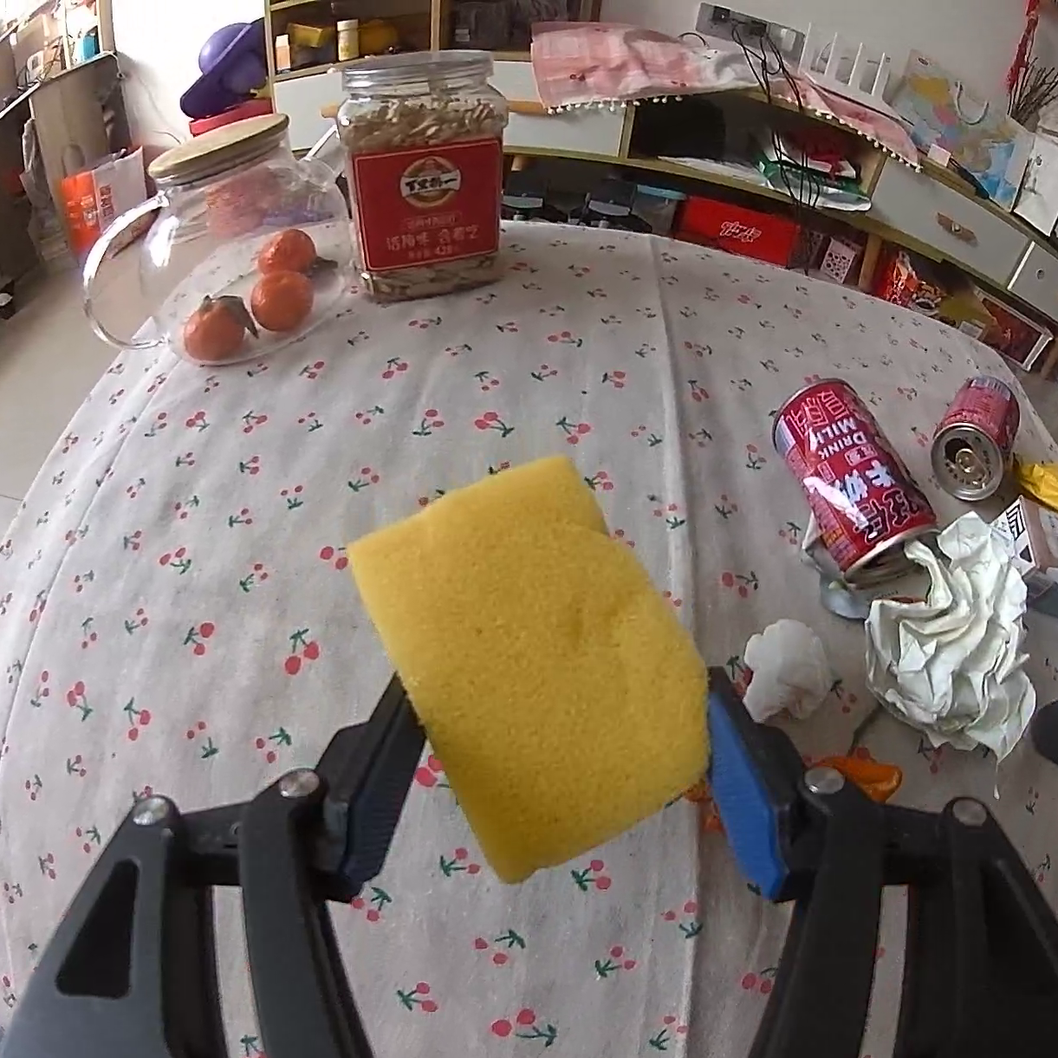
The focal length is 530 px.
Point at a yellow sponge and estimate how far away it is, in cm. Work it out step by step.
Position in the image: (536, 660)
Opposite edges: (420, 721), (664, 599)
Size in the image = √((664 − 420)² + (721 − 599)²) = 273 px
True size ≈ 5.7 cm
Distance from the camera = focal length × true size / size in the image = 530 × 5.7 / 273 = 11.1 cm
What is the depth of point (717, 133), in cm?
86.4
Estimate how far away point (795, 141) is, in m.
0.854
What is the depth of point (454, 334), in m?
0.271
